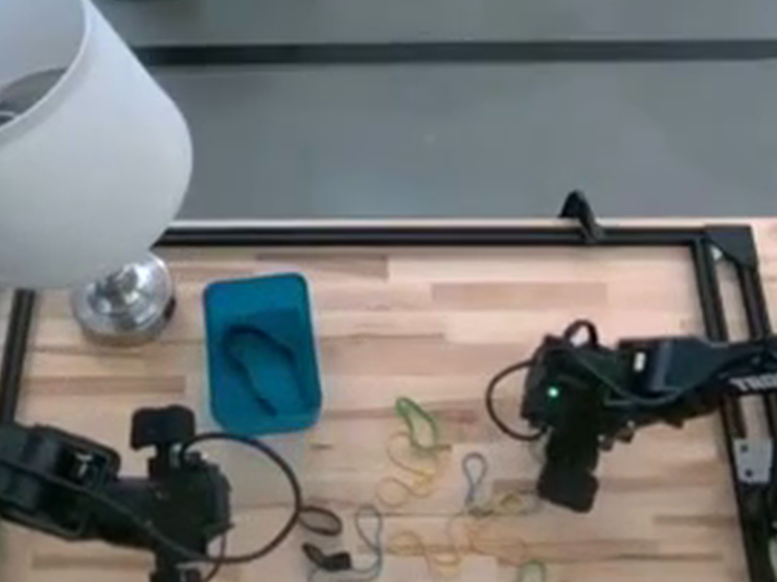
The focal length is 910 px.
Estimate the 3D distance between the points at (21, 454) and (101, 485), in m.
0.068
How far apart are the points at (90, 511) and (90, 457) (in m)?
0.051
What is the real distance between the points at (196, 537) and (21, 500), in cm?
20.2
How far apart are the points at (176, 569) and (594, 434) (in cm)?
44.5
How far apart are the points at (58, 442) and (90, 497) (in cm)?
5.1
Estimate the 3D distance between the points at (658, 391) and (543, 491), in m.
0.197
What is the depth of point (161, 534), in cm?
72.7
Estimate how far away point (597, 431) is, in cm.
94.2
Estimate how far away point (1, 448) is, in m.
0.716
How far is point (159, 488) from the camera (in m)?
0.727
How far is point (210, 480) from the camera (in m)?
0.812
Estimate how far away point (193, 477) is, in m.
0.817
